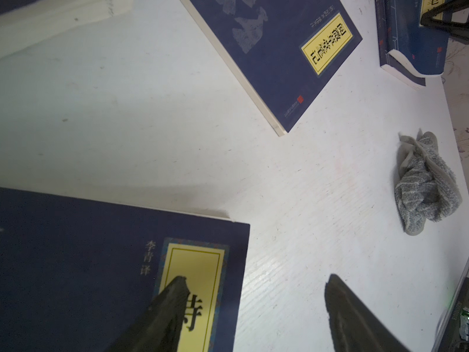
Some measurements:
Prompt: A crop window starts centred on the image; to move it farther from the grey cloth at (428, 197), should it slide left or right?
Response: left

Prompt: If this photo were printed on thin paper and viewed from the front, which side would the blue book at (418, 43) be on, right or left?
Response: right

